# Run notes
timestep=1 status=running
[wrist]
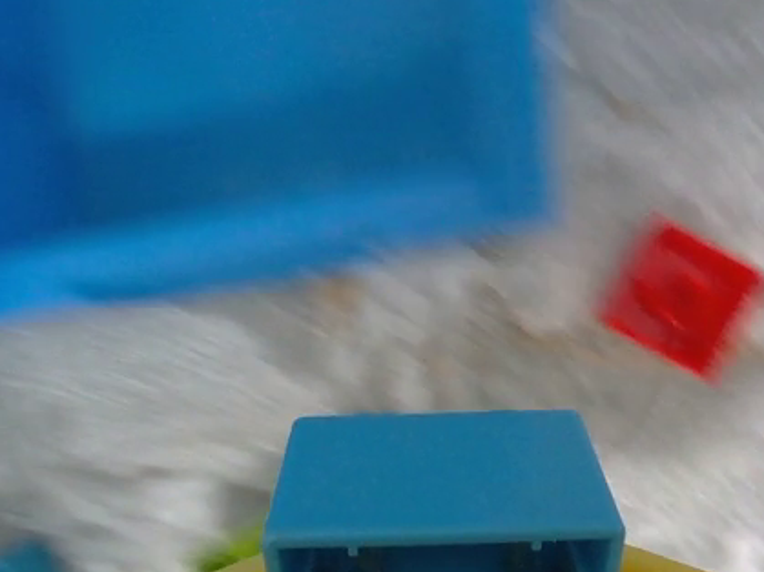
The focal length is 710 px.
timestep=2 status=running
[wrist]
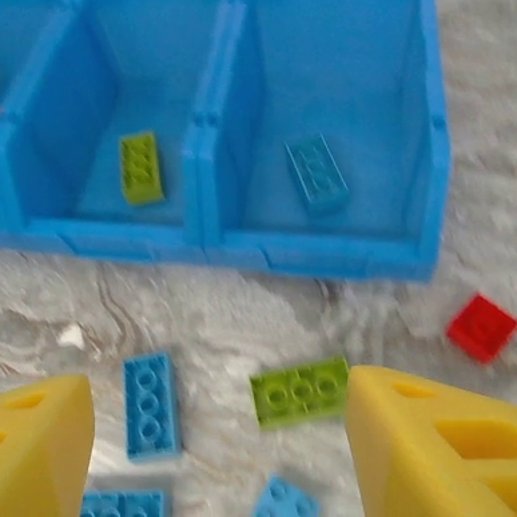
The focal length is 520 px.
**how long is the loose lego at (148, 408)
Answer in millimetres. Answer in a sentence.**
The maximum extent of the loose lego at (148, 408) is roughly 64mm.

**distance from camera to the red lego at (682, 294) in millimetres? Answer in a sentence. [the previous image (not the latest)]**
Seen from the camera, the red lego at (682, 294) lies at a depth of 186mm.

